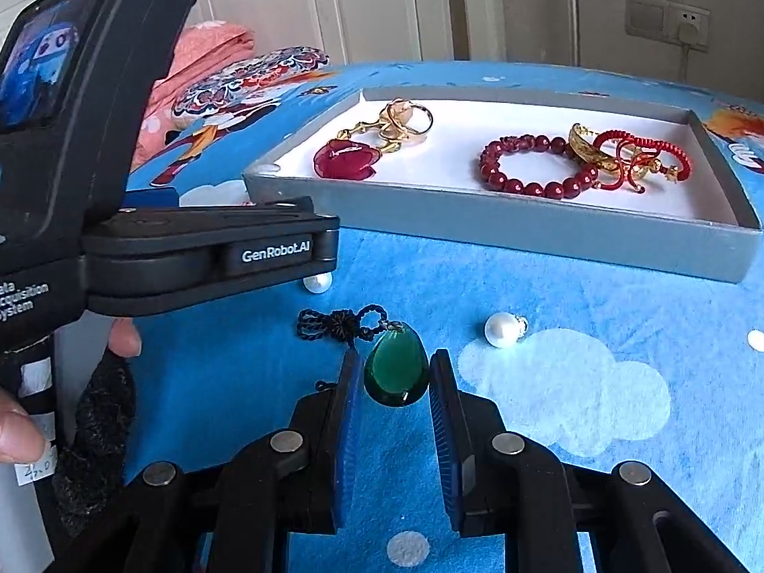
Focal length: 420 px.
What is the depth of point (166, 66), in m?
0.095
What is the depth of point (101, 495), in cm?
9.6
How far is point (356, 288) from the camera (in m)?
0.194
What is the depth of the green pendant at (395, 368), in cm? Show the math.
Real span ~ 2.5 cm
Edge pixels: (394, 323), (397, 406)
Apparent span = sqrt((397 - 394)**2 + (406 - 323)**2) = 83 px
Depth = focal length * real span / apparent span = 420 * 2.5 / 83 = 12.7 cm
